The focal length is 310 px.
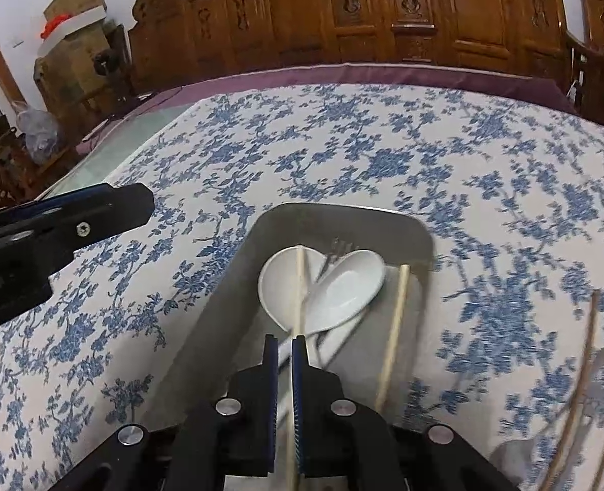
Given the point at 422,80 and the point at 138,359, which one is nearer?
the point at 138,359

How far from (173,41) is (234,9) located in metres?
0.42

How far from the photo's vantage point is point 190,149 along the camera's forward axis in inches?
18.66

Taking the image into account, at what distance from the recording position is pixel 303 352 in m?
0.11

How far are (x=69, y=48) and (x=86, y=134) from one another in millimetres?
563

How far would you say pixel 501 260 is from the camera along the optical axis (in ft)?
0.70

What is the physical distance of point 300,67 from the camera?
1.07 meters

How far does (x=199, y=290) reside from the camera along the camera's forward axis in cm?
25.7

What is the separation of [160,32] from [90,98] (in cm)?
52.4

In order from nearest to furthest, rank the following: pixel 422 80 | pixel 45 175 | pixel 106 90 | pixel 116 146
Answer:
pixel 116 146 → pixel 422 80 → pixel 45 175 → pixel 106 90

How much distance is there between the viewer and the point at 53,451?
16.1 centimetres

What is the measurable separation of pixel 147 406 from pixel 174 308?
0.287 feet

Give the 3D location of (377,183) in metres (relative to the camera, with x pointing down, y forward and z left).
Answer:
(-0.063, 0.307, -0.076)

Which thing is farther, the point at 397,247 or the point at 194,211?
the point at 194,211

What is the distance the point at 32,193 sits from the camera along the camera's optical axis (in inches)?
46.14

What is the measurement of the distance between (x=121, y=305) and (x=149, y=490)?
0.833ft

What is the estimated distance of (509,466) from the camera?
0.12 m

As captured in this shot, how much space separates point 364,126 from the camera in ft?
1.31

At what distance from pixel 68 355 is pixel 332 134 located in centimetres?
40.9

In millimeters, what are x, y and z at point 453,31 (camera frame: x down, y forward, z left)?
(-755, 809, -537)

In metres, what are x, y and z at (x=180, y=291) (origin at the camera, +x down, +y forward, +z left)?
(0.039, 0.259, 0.107)

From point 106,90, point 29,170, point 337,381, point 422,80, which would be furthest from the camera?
point 106,90

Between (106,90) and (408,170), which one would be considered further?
(106,90)
